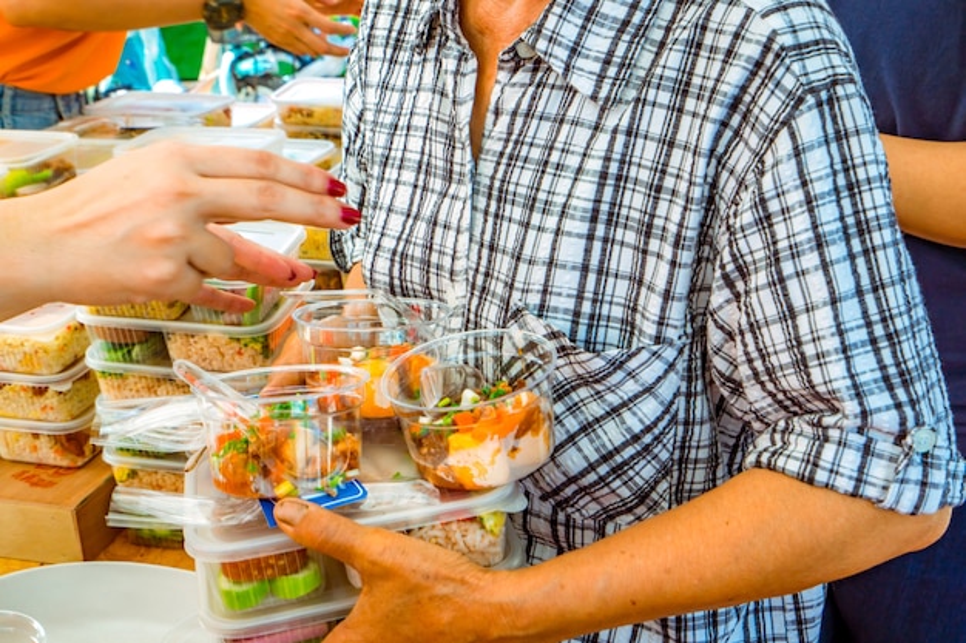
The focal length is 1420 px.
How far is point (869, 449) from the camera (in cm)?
75.9
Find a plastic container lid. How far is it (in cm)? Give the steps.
Pixel: (386, 517)
Edges: (185, 532), (525, 501)
Apparent size = sqrt((525 - 185)^2 + (532 - 501)^2) = 341 px
True size: about 19.1 cm
Distance from the camera = focal length * true size / apparent size = 1420 * 19.1 / 341 = 79.5 cm
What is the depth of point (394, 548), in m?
0.778
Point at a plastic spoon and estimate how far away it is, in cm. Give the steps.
Pixel: (215, 390)
Edges: (175, 363), (253, 417)
Apparent size = sqrt((253 - 175)^2 + (417 - 363)^2) = 95 px
True size: about 5.5 cm
Distance from the camera = focal length * true size / apparent size = 1420 * 5.5 / 95 = 82.2 cm
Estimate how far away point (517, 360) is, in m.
0.849
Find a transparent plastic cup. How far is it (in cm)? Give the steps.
Pixel: (476, 406)
Edges: (395, 414), (551, 398)
Apparent size = sqrt((551 - 395)^2 + (414 - 398)^2) = 157 px
True size: about 8.8 cm
Distance from the camera = focal length * true size / apparent size = 1420 * 8.8 / 157 = 79.6 cm
